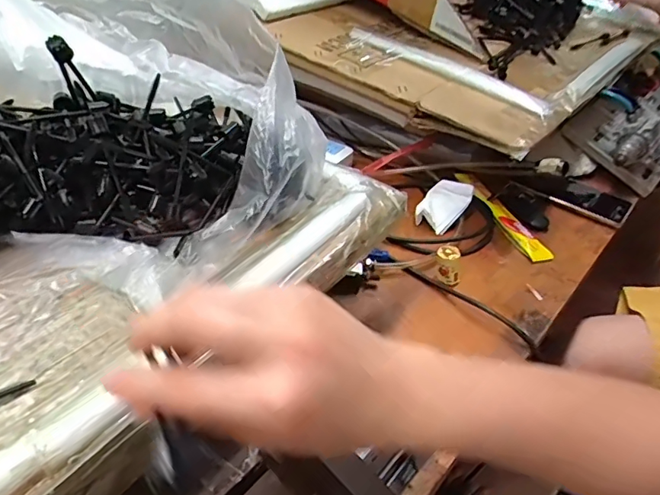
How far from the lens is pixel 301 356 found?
0.20m

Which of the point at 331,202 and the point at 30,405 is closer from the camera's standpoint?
the point at 30,405

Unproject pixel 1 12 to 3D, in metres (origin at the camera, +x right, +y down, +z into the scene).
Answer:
(-0.253, -0.182, 0.398)

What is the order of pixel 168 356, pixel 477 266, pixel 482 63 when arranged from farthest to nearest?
pixel 482 63 > pixel 477 266 > pixel 168 356

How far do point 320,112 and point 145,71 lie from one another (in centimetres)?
39.5

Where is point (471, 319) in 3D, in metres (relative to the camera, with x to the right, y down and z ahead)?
(0.151, 0.077, 0.551)

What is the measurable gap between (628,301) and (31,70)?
2.652 feet

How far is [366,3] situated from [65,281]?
71.8 centimetres

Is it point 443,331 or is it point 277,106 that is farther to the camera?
point 443,331

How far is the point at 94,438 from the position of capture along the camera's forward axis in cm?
26.0

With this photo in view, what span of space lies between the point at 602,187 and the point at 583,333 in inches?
10.10

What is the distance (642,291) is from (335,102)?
54.4cm

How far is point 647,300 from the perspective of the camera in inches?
29.89

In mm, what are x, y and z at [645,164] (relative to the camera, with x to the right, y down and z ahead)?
(471, -124, 770)

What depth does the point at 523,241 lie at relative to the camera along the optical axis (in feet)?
2.16

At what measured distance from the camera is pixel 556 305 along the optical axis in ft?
1.91

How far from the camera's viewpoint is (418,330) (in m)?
0.53

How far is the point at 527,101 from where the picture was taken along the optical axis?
0.68m

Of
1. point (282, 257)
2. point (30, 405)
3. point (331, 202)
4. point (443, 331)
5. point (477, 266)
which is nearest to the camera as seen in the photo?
point (30, 405)

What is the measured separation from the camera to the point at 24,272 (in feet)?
1.16

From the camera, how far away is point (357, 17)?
0.88 meters

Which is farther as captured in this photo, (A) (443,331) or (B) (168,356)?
(A) (443,331)

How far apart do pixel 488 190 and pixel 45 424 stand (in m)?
0.64
